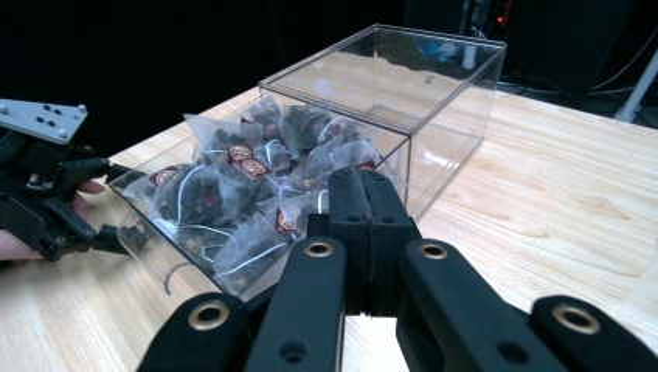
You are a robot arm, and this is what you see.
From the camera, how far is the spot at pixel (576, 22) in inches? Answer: 55.3 inches
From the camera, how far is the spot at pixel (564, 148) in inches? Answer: 14.9 inches
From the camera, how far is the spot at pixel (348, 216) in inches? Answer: 3.4 inches
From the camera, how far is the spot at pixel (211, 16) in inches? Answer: 49.1 inches
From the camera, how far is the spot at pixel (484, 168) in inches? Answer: 14.3 inches
